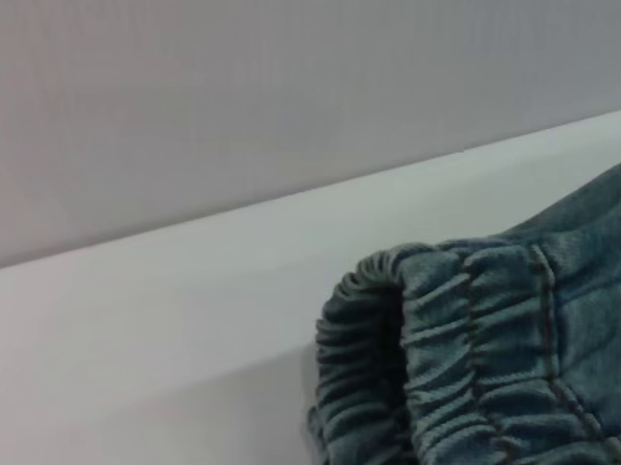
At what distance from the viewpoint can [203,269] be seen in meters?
0.30

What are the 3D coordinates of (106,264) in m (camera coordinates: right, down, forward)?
(-0.068, 0.011, 0.303)

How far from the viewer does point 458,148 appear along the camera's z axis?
1.109ft

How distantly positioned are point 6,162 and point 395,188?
0.13 meters

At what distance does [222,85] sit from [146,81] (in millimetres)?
24

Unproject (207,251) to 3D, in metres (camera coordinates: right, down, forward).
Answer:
(-0.035, 0.006, 0.306)

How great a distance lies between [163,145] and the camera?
0.965ft

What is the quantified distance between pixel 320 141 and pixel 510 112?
0.07 metres

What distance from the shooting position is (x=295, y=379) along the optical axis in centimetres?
27.2

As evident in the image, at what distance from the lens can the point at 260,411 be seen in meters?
0.26

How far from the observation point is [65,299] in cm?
29.3

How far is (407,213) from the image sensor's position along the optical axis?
31.7 cm

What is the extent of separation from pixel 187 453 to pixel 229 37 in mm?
124

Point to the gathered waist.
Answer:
(444, 429)

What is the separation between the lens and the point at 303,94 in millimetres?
298
